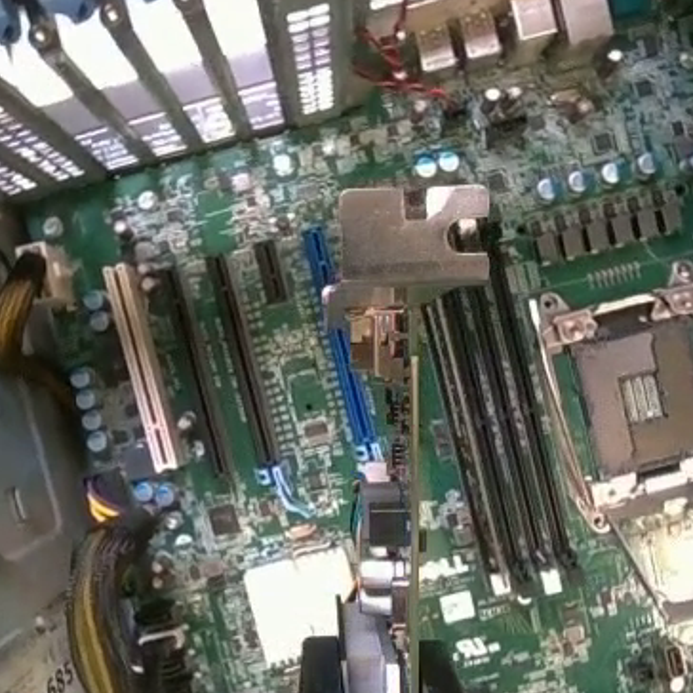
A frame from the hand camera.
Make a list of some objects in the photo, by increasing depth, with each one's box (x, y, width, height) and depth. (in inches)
1. blue expansion slot: [303, 227, 74, 230], 11.9 in
2. black memory module slot: [206, 255, 74, 213], 12.0 in
3. black memory module slot: [162, 267, 72, 211], 12.1 in

